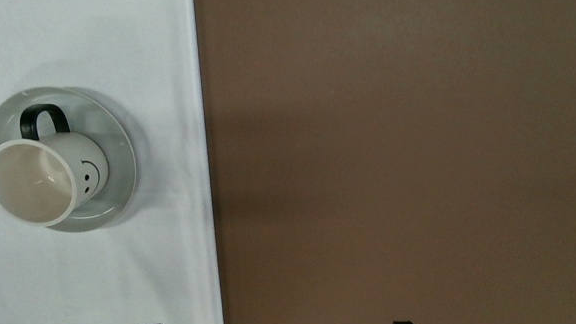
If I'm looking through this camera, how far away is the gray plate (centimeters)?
47.1 cm
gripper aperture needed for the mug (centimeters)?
11.3 cm
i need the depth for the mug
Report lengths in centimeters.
48.4 cm
